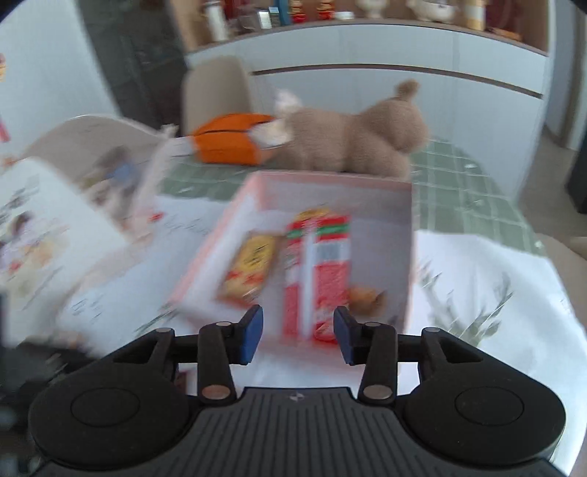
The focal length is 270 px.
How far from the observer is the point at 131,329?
0.29 metres

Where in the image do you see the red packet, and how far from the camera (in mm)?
(317, 272), 261 mm

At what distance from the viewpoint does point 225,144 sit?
45.0 centimetres

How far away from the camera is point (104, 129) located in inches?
19.31

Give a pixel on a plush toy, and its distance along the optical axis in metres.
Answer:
[352,139], 0.346 metres

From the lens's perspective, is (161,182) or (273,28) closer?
(161,182)

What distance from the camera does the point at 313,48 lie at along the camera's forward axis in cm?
91.9

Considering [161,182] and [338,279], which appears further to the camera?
[161,182]

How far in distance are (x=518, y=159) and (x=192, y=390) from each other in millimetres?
1400

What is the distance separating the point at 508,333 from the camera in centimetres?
20.5

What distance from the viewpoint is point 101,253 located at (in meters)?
0.35

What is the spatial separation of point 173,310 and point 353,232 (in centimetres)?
23.6

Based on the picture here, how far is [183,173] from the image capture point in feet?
1.67

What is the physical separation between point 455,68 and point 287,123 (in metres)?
0.90

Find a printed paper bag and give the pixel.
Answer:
[43, 227]

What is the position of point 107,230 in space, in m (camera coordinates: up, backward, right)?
(0.026, -0.355, -0.293)

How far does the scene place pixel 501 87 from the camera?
2.327 feet

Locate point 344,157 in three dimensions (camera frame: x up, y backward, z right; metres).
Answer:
(0.124, -0.359, 0.067)

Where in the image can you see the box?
(219,238)

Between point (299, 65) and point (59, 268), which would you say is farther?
point (299, 65)

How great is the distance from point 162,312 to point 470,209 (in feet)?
1.39
